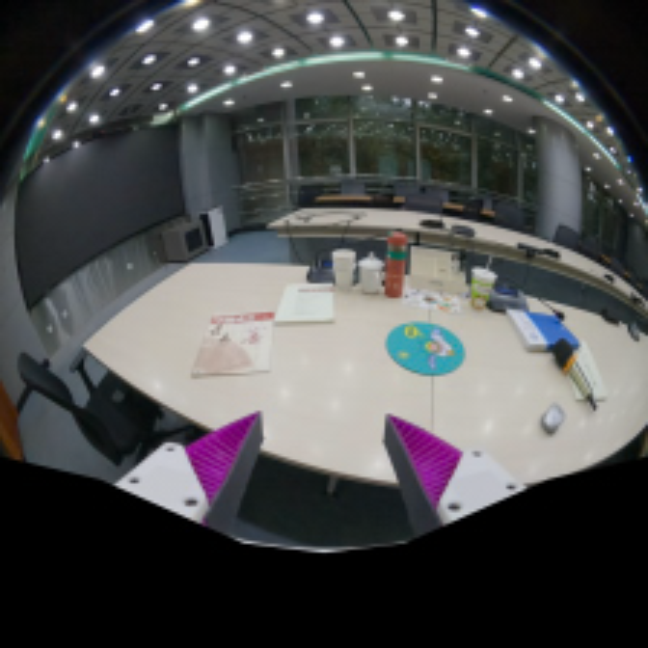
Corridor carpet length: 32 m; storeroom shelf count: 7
[request] Checking: how far is the point near <397, 267> from my camera right now, in cm? Roughly is fine.
[reply] ~81 cm
[request] checking depth order, the large pale oval table near <319, 391> or the white sheet near <308, 302> nearer the camera?
[reply] the large pale oval table
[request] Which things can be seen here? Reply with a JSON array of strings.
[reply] ["table", "chairs", "red bottle", "white cups", "green and white cup with a straw", "round teal mat", "booklet", "papers", "computer mouse", "large dark screen", "windows", "ceiling lights", "gripper fingers"]
[request] Pick the nearer of the surface at <438, 180> and the pink-red booklet near <235, 348>.
[reply] the pink-red booklet near <235, 348>
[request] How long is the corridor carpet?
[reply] The corridor carpet is 32 m long.
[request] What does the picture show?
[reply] It shows a large meeting room with many ceiling lights, where a gripper with purple pads faces a pale table scattered with papers, drink containers and a round teal mat.
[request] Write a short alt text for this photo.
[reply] A fisheye view of a gripper in front of a pale meeting table with papers, cups and a bottle on it.
